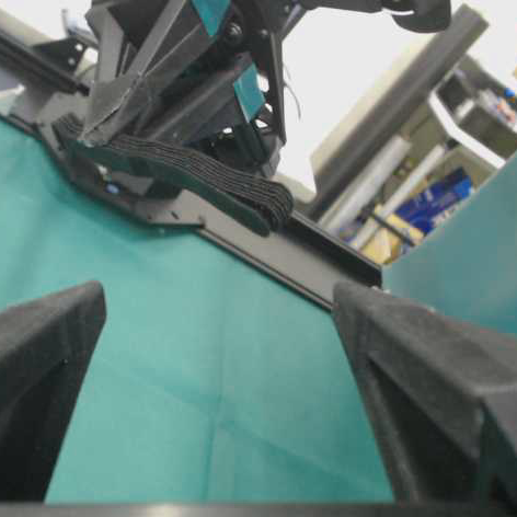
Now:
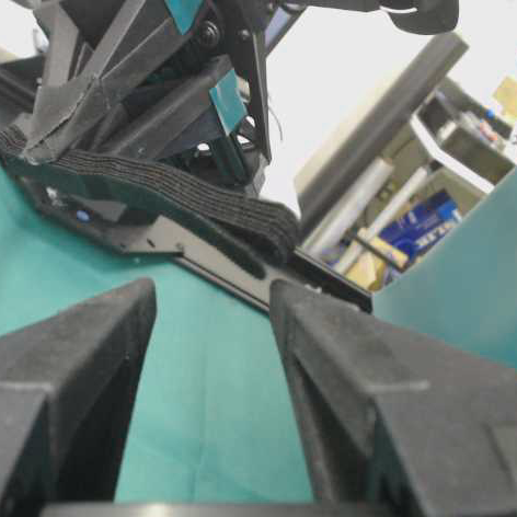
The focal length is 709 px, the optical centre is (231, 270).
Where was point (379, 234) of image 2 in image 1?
[395, 211]
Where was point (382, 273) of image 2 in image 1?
[397, 249]
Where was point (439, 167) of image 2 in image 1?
[456, 145]
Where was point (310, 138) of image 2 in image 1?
[329, 115]
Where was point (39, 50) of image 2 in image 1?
[70, 32]
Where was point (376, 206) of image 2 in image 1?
[393, 183]
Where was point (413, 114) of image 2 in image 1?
[431, 92]
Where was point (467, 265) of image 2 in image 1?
[471, 240]
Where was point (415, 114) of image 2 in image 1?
[434, 92]
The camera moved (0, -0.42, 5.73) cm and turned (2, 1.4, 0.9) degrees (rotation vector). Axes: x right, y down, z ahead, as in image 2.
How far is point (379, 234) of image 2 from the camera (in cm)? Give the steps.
Same point in image 1: (395, 211)
Lens distortion: small
Corrected for the turn = (395, 211) rotated by (-2, -1.4, -0.9) degrees = (376, 234)
Parallax in x = 376 - 379 = -3 px, too small to triangulate
Depth ≈ 276.4 cm
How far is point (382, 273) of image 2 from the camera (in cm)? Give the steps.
Same point in image 1: (397, 249)
Lens distortion: small
Corrected for the turn = (397, 249) rotated by (-2, -1.4, -0.9) degrees = (379, 271)
Parallax in x = 379 - 382 = -3 px, too small to triangulate
Depth ≈ 266.8 cm
